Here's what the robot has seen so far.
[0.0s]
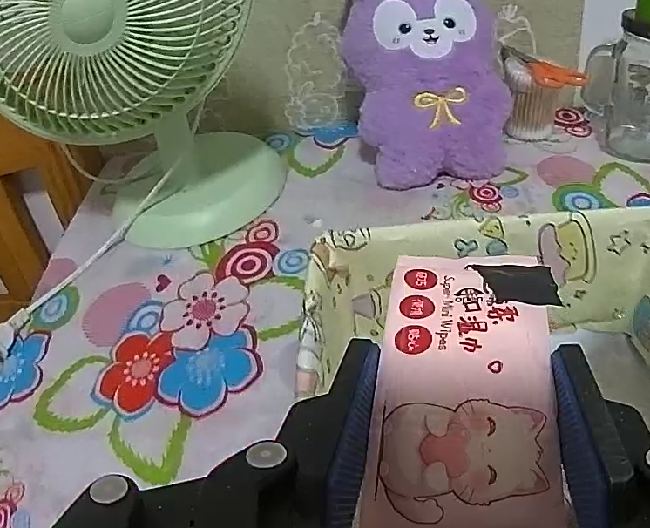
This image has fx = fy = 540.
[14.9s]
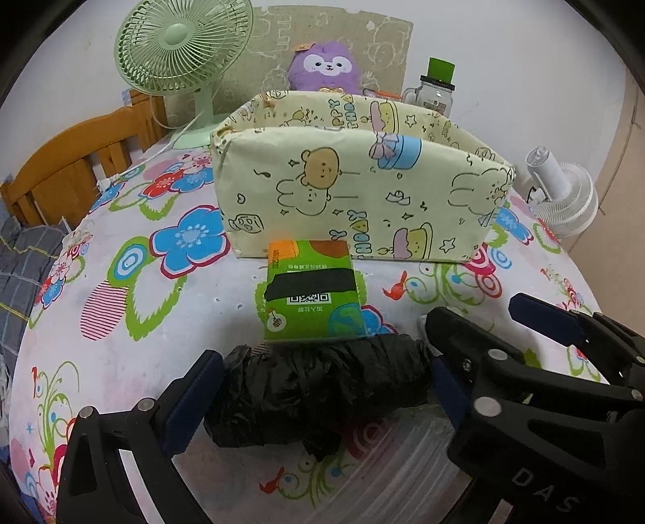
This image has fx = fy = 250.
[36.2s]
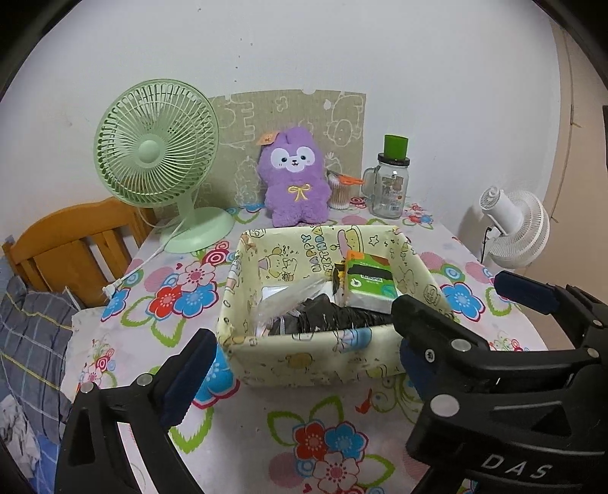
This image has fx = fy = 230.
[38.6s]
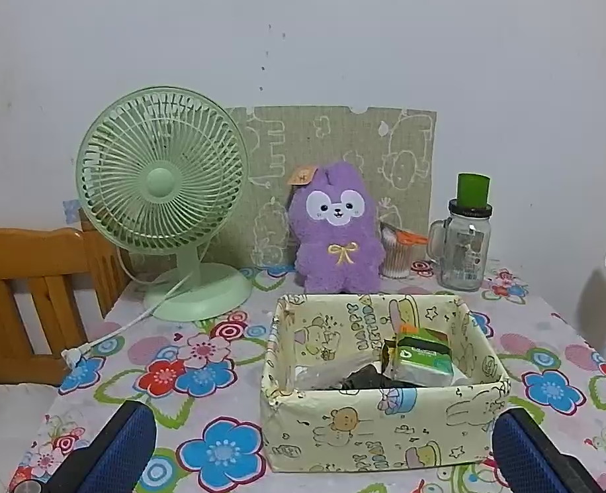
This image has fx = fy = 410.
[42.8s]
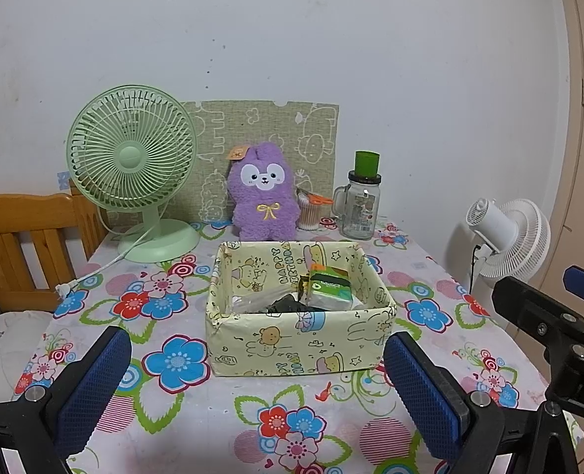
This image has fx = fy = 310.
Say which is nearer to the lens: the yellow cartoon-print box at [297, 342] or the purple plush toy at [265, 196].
The yellow cartoon-print box
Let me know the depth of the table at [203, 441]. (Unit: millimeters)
238 mm
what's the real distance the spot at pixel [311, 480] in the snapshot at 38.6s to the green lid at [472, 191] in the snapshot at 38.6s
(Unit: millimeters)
475 mm
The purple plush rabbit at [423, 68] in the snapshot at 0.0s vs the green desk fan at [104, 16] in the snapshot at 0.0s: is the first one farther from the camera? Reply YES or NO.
YES
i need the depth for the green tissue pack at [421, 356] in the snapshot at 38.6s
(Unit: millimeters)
338 mm
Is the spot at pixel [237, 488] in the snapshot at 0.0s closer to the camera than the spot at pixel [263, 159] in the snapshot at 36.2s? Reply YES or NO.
YES
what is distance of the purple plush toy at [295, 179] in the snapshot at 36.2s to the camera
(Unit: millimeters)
434 mm
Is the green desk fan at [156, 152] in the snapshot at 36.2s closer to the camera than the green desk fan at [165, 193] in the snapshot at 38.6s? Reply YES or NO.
YES
